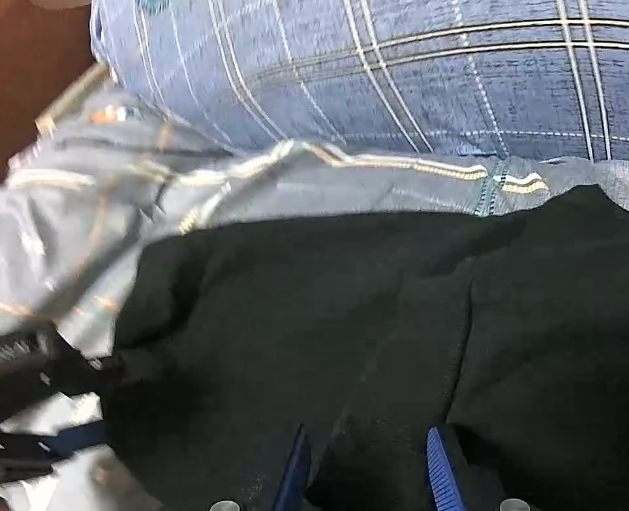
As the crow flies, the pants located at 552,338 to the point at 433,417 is 5 cm.
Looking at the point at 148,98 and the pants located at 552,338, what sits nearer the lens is the pants located at 552,338.
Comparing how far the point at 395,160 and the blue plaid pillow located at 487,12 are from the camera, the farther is the point at 395,160.
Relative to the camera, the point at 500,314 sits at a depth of 12 cm.
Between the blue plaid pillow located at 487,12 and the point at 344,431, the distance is 27 cm.
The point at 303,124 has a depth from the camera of 38 cm.
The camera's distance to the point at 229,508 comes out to 7 cm.
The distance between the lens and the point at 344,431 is 13 cm.
